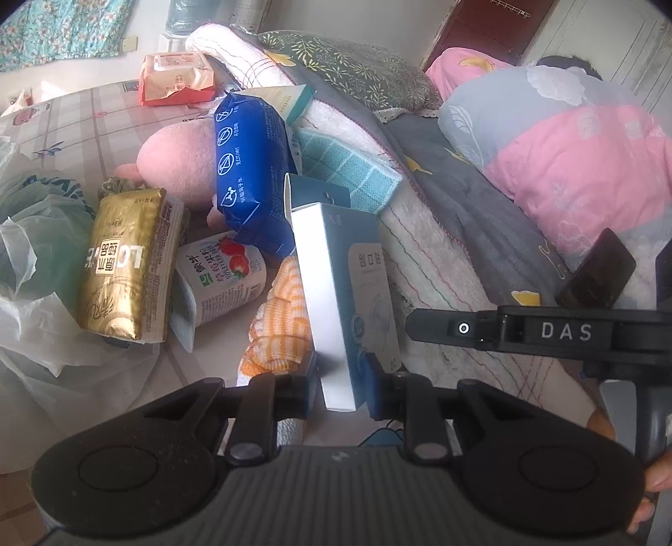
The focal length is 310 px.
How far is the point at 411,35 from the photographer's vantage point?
6.290 feet

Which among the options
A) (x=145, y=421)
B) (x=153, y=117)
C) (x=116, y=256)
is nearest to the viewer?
(x=145, y=421)

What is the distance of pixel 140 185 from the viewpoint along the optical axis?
19.9 centimetres

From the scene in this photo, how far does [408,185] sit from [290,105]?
0.501 ft

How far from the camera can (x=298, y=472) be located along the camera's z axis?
0.181 ft

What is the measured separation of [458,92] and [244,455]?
55.7cm

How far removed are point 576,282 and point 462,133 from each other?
0.297m

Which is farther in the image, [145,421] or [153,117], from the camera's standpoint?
[153,117]

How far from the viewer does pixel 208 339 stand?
0.630ft

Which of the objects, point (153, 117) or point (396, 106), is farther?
point (396, 106)

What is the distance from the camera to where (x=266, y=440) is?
0.214 ft

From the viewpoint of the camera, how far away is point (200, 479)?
5.0cm

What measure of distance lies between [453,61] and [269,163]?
63.8cm

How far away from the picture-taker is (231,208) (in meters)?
0.176

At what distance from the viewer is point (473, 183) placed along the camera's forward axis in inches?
16.39

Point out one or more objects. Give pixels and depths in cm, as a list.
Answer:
- plaster box (349, 294): 14.9 cm

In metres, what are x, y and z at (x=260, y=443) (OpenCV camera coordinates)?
(-0.018, 0.036, 0.064)

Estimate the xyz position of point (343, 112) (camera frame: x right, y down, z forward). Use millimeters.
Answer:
(4, -193, 310)
